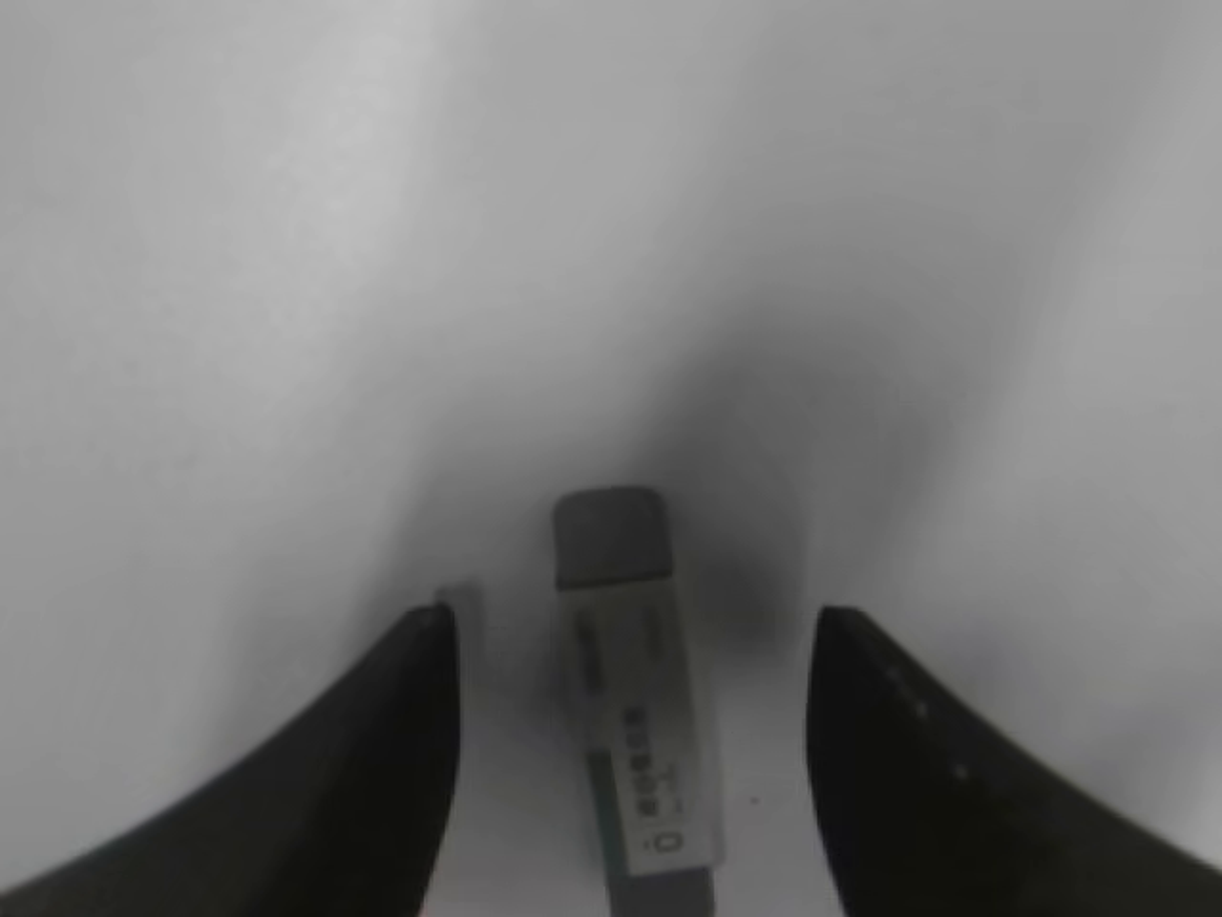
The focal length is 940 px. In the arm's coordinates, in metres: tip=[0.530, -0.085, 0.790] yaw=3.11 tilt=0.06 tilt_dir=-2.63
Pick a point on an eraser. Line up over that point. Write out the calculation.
Eraser: pixel (634, 728)
Spot straight below the gripper: (633, 704)
Error right in the picture ~ -0.001 m
Error up in the picture ~ 0.004 m
Picture right, in the arm's axes = (cos(yaw), sin(yaw)) = (cos(3.11), sin(3.11)) = (-1.000, 0.032)
Picture up, in the arm's axes = (-sin(yaw), cos(yaw)) = (-0.032, -1.000)
Move = error right * picture right + error up * picture up = -0.001 * (-1.000, 0.032) + 0.004 * (-0.032, -1.000) = (0.001, -0.004) m
Target = tip + move = (0.530, -0.085) + (0.001, -0.004) = (0.531, -0.089) m
Length of the move = sqrt(0.001**2 + (-0.004)**2) = 0.004 m
Already lined up (within 0.02 m)? 0.004 < 0.02, so yes
